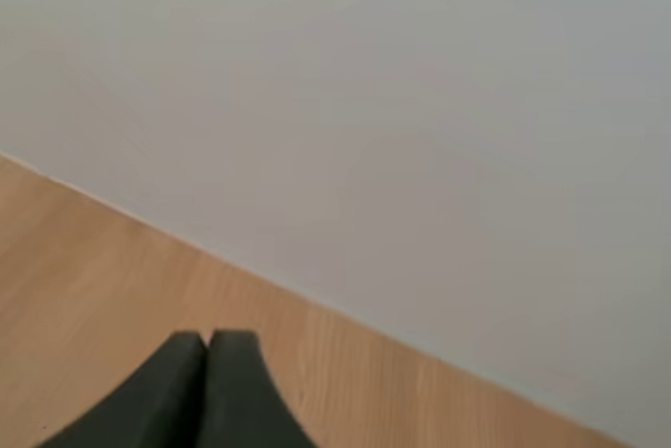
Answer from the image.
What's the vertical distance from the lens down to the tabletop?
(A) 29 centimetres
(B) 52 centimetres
A
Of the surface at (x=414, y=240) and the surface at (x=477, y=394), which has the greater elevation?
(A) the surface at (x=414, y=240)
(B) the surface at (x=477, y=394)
A
